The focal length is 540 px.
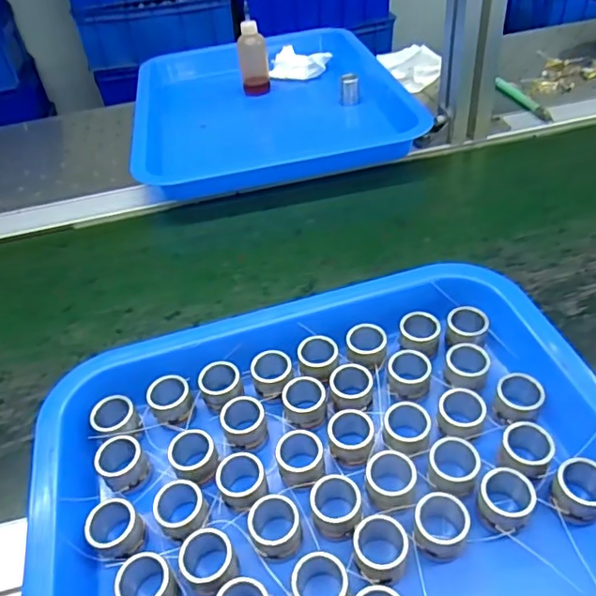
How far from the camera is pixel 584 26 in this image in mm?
761

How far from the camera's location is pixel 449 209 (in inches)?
19.24

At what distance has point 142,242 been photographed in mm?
500

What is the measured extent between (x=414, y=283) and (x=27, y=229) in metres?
0.387

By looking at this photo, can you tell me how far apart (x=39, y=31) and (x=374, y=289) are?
1847 mm

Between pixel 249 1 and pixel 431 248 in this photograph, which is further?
pixel 249 1

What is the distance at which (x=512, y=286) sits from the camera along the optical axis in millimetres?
339

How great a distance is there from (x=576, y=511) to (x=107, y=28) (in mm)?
1641

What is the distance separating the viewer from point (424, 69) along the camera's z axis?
0.658 metres

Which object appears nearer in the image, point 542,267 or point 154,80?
point 542,267

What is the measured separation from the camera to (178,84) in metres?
0.728

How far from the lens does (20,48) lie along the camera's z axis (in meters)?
1.604

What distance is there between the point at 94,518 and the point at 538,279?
33.9 centimetres

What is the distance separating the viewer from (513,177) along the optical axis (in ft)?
1.712

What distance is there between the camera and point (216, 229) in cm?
50.4

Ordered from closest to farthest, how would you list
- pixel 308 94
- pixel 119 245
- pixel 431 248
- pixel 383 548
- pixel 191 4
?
pixel 383 548
pixel 431 248
pixel 119 245
pixel 308 94
pixel 191 4

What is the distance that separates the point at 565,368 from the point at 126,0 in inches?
61.87

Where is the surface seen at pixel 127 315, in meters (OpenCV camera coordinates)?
(-0.134, 0.014, 0.426)

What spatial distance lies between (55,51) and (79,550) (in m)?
1.931

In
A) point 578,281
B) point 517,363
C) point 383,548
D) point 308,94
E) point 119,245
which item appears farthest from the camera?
point 308,94

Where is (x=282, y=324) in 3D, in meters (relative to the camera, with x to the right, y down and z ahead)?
(-0.010, 0.017, 0.346)

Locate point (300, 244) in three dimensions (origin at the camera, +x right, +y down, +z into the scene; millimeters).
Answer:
(2, -46, 467)

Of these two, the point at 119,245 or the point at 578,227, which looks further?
the point at 119,245
